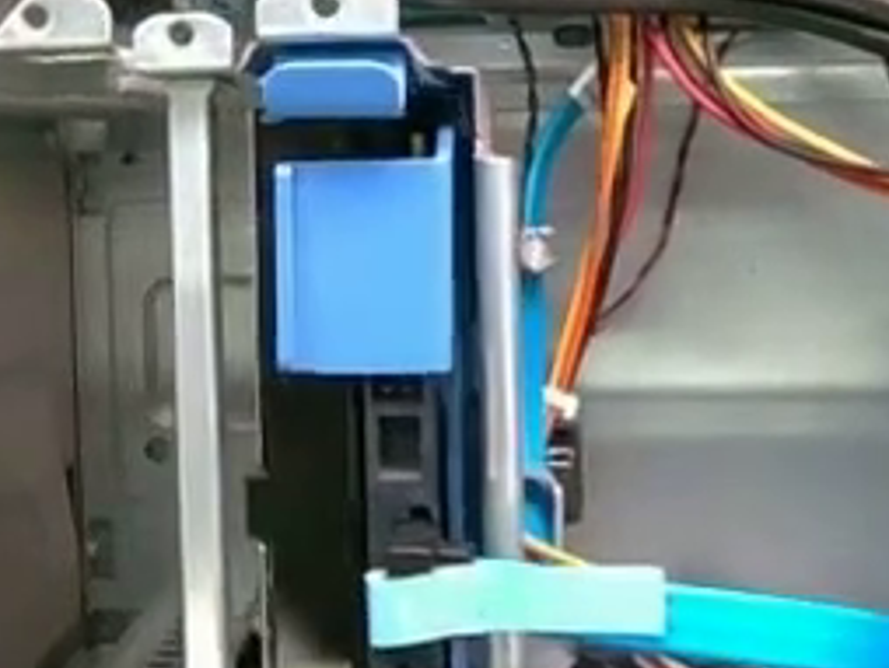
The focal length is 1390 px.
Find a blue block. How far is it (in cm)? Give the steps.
Pixel: (365, 225)
Opposite edges: (365, 162), (365, 372)
Size in pixels = 372 - 162 = 210 px
Physical size ≈ 2.6 cm
Depth = focal length * physical size / size in pixels = 1390 * 2.6 / 210 = 17.2 cm
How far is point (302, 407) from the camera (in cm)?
17.5
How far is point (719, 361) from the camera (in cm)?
32.1
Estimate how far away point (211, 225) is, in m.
0.175
